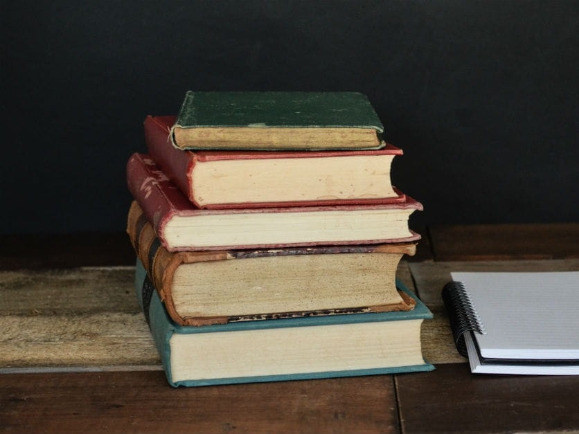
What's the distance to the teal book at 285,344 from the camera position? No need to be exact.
71 centimeters

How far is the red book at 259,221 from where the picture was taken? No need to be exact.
69 centimeters

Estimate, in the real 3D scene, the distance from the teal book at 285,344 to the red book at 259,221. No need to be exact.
7 centimeters

